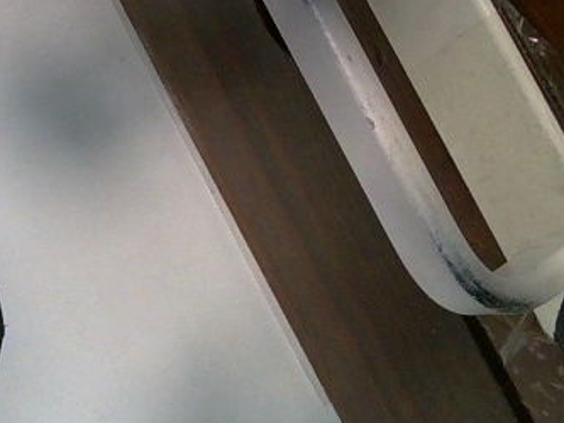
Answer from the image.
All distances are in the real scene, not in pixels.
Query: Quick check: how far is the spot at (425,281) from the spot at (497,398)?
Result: 7.1cm
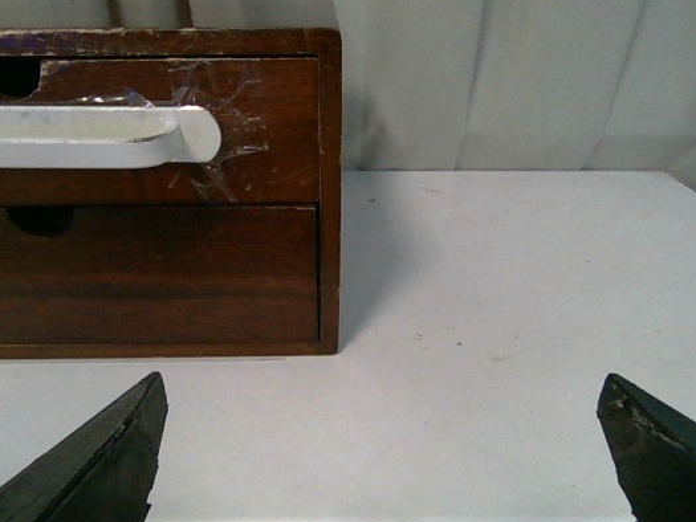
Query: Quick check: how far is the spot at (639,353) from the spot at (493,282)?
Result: 12.2cm
